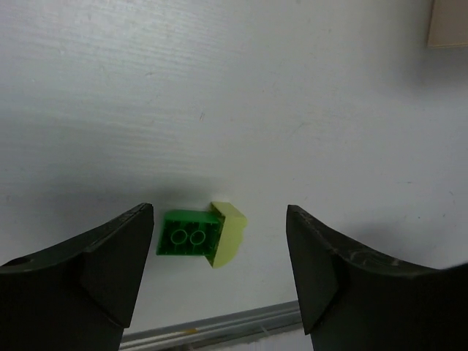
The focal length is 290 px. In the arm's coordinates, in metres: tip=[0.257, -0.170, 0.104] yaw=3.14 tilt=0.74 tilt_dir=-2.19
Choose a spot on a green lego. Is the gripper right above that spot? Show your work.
Green lego: pixel (184, 234)
Where the gripper would land: (168, 168)
Error right in the picture: about 0.004 m
Error up in the picture: about -0.051 m
Picture right, in the arm's axes = (cos(yaw), sin(yaw)) = (cos(3.14), sin(3.14)) = (-1.000, 0.002)
Picture up, in the arm's axes = (-sin(yaw), cos(yaw)) = (-0.002, -1.000)
Move = error right * picture right + error up * picture up = 0.004 * (-1.000, 0.002) + (-0.051) * (-0.002, -1.000) = (-0.004, 0.051) m
Goal = tip + move = (0.257, -0.170) + (-0.004, 0.051) = (0.253, -0.119) m
Distance to move = sqrt((-0.004)^2 + 0.051^2) = 0.051 m
Lined up (within 0.02 m)? 0.051 >= 0.02, so no
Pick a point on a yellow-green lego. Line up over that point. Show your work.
Yellow-green lego: pixel (228, 230)
Where the gripper would land: (168, 168)
Error right in the picture: about 0.037 m
Error up in the picture: about -0.049 m
Picture right, in the arm's axes = (cos(yaw), sin(yaw)) = (cos(3.14), sin(3.14)) = (-1.000, 0.002)
Picture up, in the arm's axes = (-sin(yaw), cos(yaw)) = (-0.002, -1.000)
Move = error right * picture right + error up * picture up = 0.037 * (-1.000, 0.002) + (-0.049) * (-0.002, -1.000) = (-0.037, 0.049) m
Goal = tip + move = (0.257, -0.170) + (-0.037, 0.049) = (0.220, -0.121) m
Distance to move = sqrt((-0.037)^2 + 0.049^2) = 0.061 m
Already lined up (within 0.02 m)? 0.061 >= 0.02, so no
